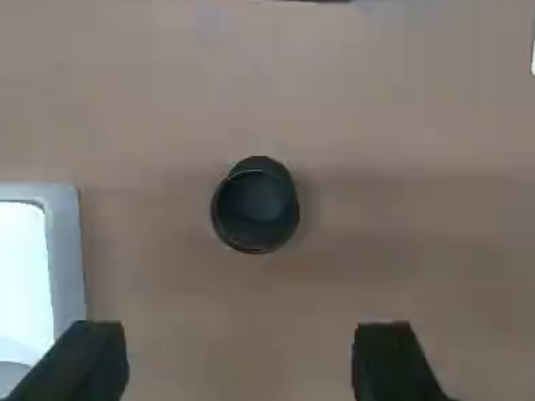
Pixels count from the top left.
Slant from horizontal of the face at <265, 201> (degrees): 3
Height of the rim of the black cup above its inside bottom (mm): 91
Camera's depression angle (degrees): 75
